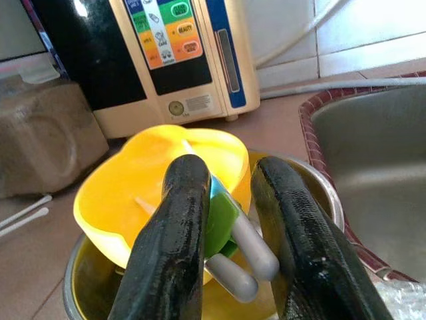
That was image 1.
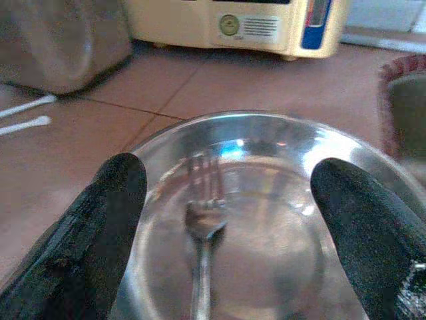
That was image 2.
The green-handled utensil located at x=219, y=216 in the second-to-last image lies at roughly 87 mm from the camera.
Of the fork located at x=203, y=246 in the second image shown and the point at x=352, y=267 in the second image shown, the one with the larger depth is the fork located at x=203, y=246 in the second image shown.
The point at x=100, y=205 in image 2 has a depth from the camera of 69 mm.
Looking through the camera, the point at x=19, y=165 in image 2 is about 199 mm away.
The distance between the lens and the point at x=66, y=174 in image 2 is 192 mm.
